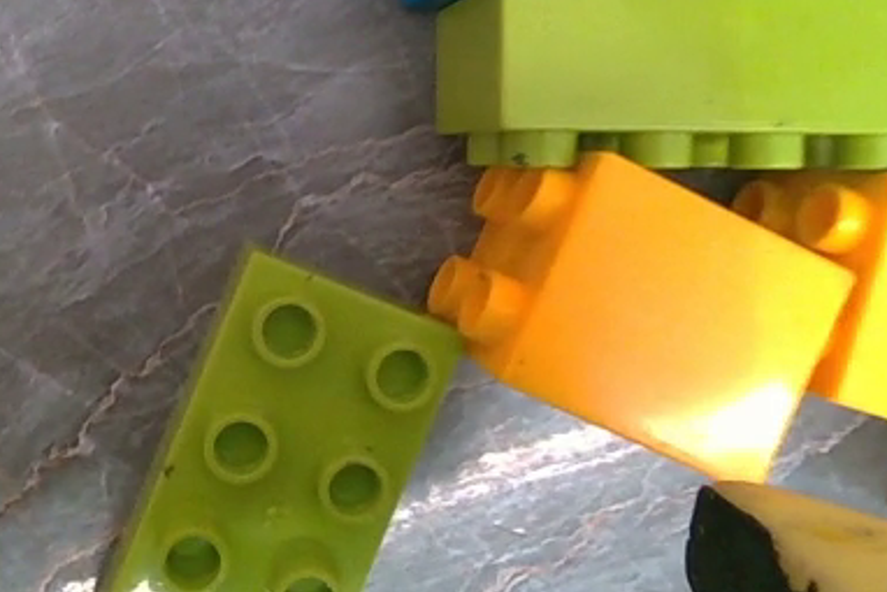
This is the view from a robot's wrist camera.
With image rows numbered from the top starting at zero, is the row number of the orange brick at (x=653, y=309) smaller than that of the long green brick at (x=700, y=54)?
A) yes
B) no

B

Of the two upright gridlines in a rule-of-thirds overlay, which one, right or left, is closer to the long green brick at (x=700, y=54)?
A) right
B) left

A

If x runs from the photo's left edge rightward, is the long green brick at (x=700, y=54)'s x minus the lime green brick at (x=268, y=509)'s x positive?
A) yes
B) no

A

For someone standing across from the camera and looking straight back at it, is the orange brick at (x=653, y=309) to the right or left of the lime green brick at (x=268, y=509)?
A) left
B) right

A

